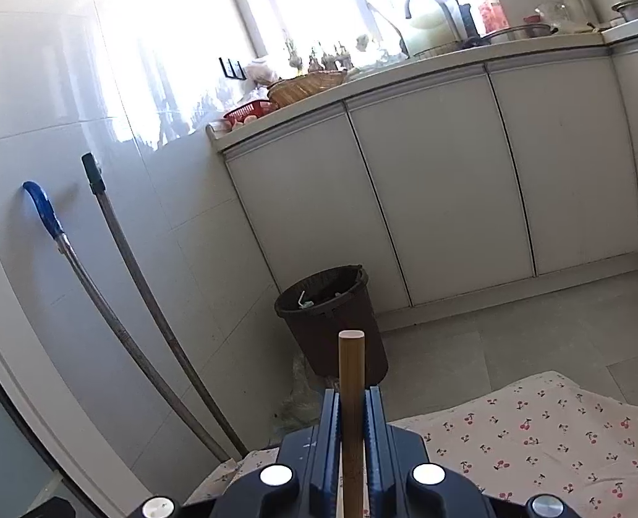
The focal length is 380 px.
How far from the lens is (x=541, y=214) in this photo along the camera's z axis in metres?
0.96

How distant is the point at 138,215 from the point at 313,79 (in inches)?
26.63

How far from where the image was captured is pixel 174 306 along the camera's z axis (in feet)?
2.57

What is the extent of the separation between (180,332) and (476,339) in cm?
79.7

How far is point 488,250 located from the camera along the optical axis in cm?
104.5

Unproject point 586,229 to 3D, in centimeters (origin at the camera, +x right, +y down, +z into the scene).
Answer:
(79.5, -11.4, 94.0)

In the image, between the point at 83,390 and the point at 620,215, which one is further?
the point at 620,215

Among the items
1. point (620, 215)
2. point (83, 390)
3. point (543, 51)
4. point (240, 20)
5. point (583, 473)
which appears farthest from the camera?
point (240, 20)

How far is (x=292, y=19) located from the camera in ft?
5.07

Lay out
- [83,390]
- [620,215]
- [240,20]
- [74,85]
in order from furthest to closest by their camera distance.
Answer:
1. [240,20]
2. [620,215]
3. [74,85]
4. [83,390]

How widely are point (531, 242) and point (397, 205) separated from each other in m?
0.42

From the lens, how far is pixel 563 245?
38.51 inches

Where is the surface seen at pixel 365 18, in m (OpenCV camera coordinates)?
(0.176, -1.085, 1.454)

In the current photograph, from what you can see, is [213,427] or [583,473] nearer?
[583,473]

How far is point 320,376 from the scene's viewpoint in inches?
39.42

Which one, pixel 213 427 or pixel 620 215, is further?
pixel 620 215

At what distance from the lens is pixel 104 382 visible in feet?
1.79

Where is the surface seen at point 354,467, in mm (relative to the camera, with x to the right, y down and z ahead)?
(10, 66, 108)

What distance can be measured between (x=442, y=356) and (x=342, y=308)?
346 mm

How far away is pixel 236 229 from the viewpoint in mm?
1114

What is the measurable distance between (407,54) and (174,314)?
128.5 centimetres

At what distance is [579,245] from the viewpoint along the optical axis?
963 millimetres

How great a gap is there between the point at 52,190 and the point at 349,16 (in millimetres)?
1468
